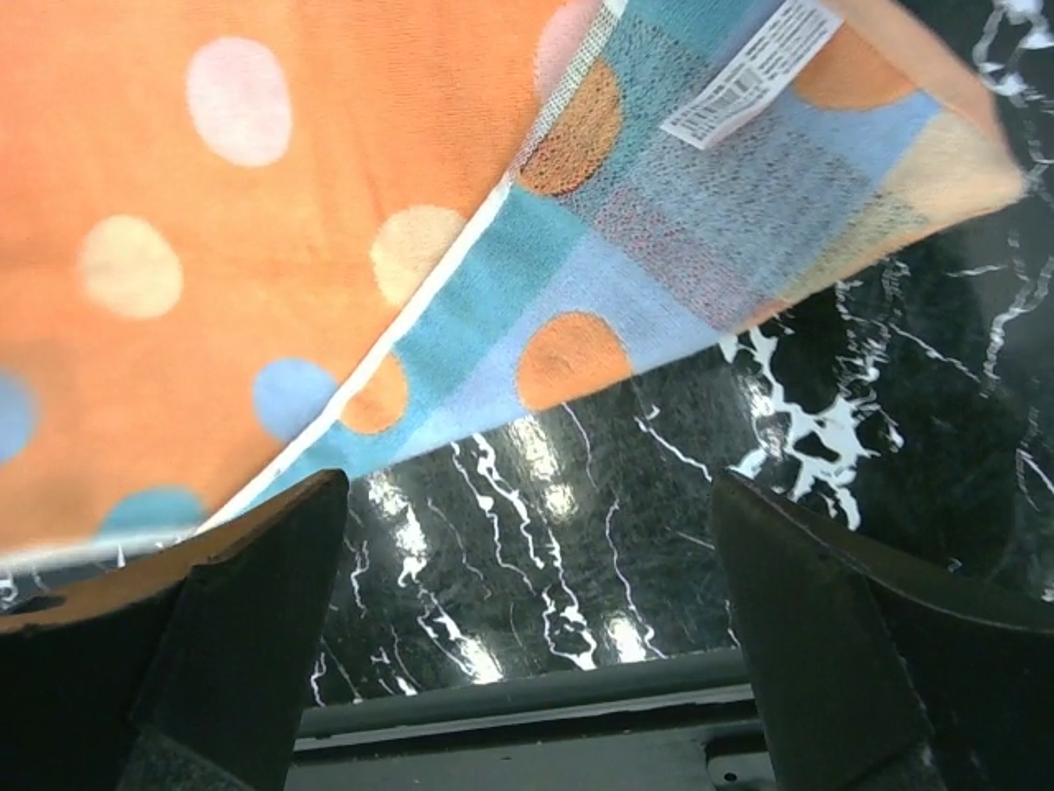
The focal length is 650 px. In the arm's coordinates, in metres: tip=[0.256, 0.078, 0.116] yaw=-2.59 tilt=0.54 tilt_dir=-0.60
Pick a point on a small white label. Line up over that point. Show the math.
Small white label: at (802, 25)
Going straight down, the gripper lands at: (591, 360)
Gap right in the picture ≈ 0.057 m
Gap up in the picture ≈ 0.102 m
Picture right, in the arm's axes = (cos(yaw), sin(yaw)) = (cos(-2.59), sin(-2.59)) = (-0.852, -0.524)
Picture up, in the arm's axes = (-sin(yaw), cos(yaw)) = (0.524, -0.852)
Move = gap right × picture right + gap up × picture up = 0.057 × (-0.852, -0.524) + 0.102 × (0.524, -0.852) = (0.005, -0.117) m
New position = tip + move = (0.256, 0.078) + (0.005, -0.117) = (0.261, -0.039) m
Distance to move = √(0.005² + (-0.117)²) = 0.117 m
Lined up already (within 0.02 m)? 0.117 ≥ 0.02, so no
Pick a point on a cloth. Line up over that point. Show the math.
Cloth: at (236, 234)
Going straight down, the gripper lands at: (591, 360)
Gap right in the picture ≈ -0.146 m
Gap up in the picture ≈ 0.042 m
Picture right, in the arm's axes = (cos(yaw), sin(yaw)) = (cos(-2.59), sin(-2.59)) = (-0.852, -0.524)
Picture up, in the arm's axes = (-sin(yaw), cos(yaw)) = (0.524, -0.852)
Move = gap right × picture right + gap up × picture up = -0.146 × (-0.852, -0.524) + 0.042 × (0.524, -0.852) = (0.146, 0.041) m
New position = tip + move = (0.256, 0.078) + (0.146, 0.041) = (0.402, 0.119) m
Distance to move = √(0.146² + 0.041²) = 0.152 m
Lined up already (within 0.02 m)? 0.152 ≥ 0.02, so no
